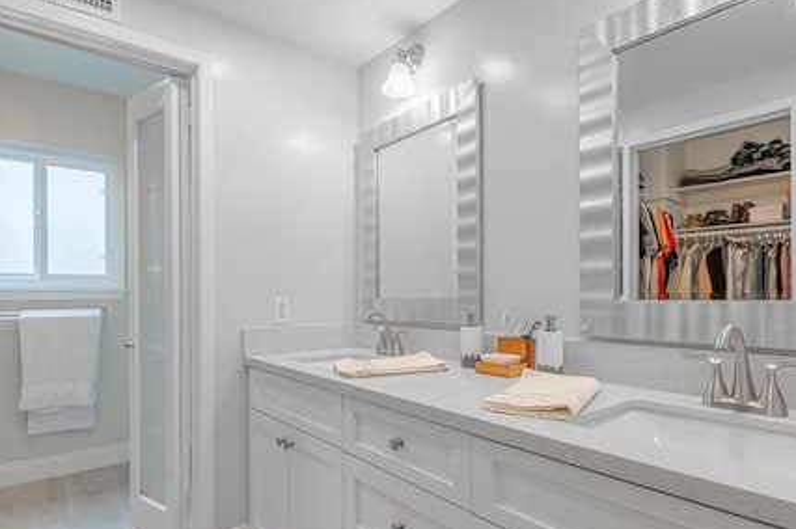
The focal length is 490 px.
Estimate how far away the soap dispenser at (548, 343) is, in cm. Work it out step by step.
Edges: (547, 314), (550, 372)
Actual size ≈ 18.0 cm
Size in the image = sqrt((550 - 547)^2 + (372 - 314)^2) = 58 px
Depth = focal length * actual size / size in the image = 490 * 18.0 / 58 = 152.1 cm
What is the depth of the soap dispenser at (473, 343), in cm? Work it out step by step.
Edges: (471, 312), (471, 367)
Actual size ≈ 19.9 cm
Size in the image = 367 - 312 = 55 px
Depth = focal length * actual size / size in the image = 490 * 19.9 / 55 = 177.3 cm
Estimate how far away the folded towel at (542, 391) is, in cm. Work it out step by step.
Edges: (487, 397), (584, 409)
Actual size ≈ 22.4 cm
Size in the image = sqrt((584 - 487)^2 + (409 - 397)^2) = 98 px
Depth = focal length * actual size / size in the image = 490 * 22.4 / 98 = 112.0 cm
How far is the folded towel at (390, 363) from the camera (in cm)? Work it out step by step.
Edges: (334, 370), (444, 360)
Actual size ≈ 37.6 cm
Size in the image = sqrt((444 - 334)^2 + (370 - 360)^2) = 110 px
Depth = focal length * actual size / size in the image = 490 * 37.6 / 110 = 167.5 cm
